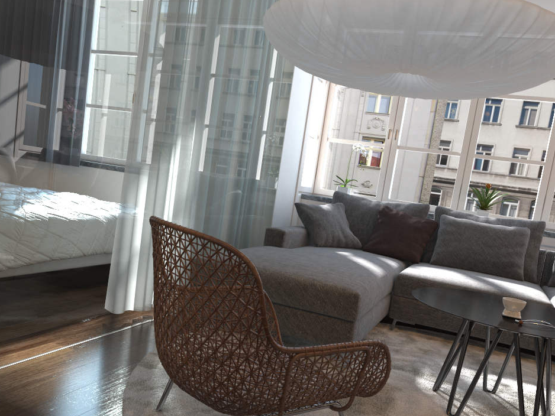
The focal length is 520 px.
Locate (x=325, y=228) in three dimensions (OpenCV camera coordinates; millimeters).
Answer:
(376, 160, 4078)

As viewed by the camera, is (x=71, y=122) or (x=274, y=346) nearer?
(x=274, y=346)

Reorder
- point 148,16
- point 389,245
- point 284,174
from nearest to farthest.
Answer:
point 148,16 → point 389,245 → point 284,174

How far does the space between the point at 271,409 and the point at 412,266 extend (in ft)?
8.19

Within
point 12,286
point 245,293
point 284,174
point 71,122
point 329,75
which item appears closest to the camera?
point 245,293

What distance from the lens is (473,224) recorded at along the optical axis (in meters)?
3.99

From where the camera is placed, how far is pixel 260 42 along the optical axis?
371cm

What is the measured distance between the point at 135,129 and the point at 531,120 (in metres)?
58.6

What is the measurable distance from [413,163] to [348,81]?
59147mm

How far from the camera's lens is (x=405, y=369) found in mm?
2686

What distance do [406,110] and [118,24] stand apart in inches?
2400

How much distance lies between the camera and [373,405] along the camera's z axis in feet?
6.99

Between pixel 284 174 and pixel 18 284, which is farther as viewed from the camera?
pixel 284 174

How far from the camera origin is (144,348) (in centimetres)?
247

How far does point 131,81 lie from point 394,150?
9.90 ft

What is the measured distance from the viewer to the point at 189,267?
128 inches

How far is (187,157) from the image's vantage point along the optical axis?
120 inches

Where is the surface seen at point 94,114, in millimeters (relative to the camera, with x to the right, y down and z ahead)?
(-794, -402, 2326)

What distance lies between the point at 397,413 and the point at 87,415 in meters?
1.21

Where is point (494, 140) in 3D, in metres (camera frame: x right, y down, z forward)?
(22.98, -7.13, 56.16)

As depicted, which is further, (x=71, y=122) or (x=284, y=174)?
(x=284, y=174)

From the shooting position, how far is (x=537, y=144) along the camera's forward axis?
53631mm

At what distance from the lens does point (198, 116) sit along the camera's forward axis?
310 centimetres
